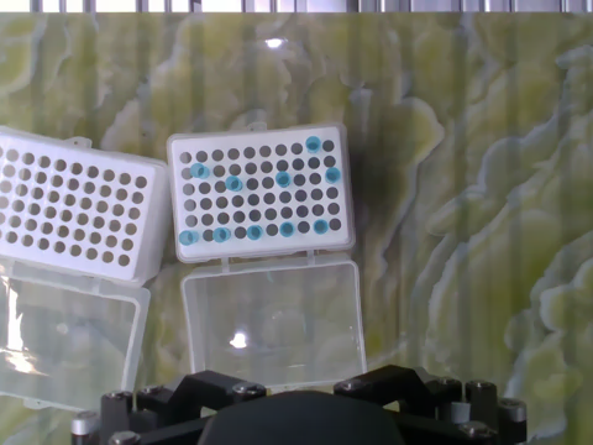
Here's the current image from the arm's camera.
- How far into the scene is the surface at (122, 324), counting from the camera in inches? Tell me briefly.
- The surface at (122, 324) appears at a camera distance of 16.7 inches.
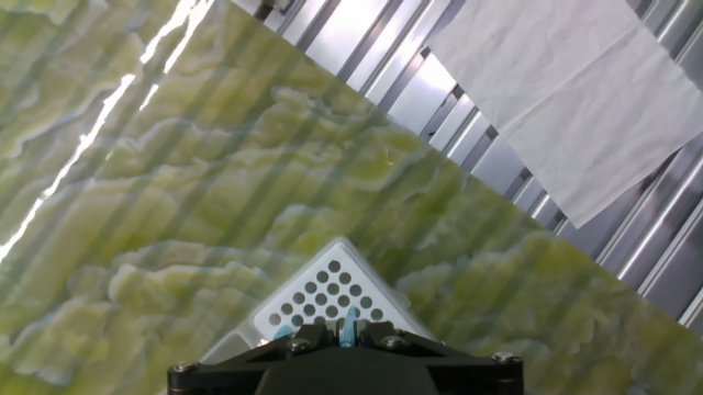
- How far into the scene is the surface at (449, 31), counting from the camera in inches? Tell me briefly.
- The surface at (449, 31) appears at a camera distance of 15.0 inches.
